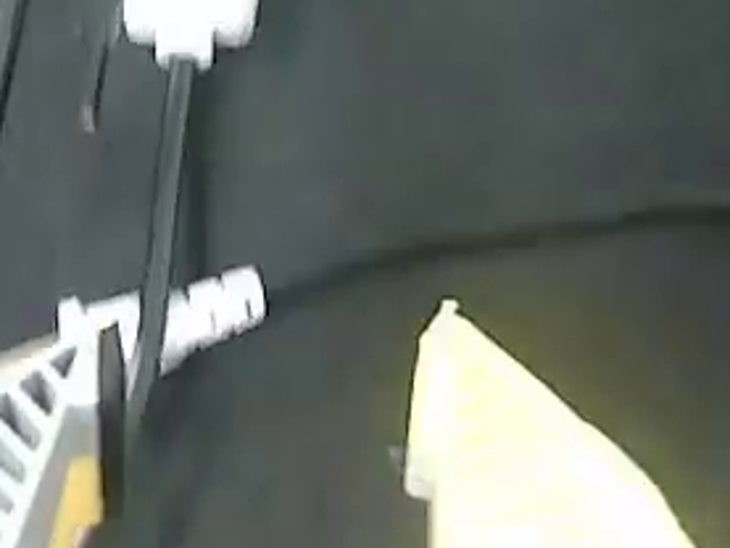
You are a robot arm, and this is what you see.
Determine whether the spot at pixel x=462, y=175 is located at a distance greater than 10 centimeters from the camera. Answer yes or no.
yes

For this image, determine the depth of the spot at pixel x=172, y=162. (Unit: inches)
Roughly 9.0 inches from the viewpoint.

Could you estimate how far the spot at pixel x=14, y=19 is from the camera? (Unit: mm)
It's 170 millimeters away.

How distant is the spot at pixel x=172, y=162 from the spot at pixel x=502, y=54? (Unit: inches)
My estimate is 2.9 inches.

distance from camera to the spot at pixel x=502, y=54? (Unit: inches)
About 9.9 inches from the camera.

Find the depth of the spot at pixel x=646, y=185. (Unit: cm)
24.4 centimeters or so.

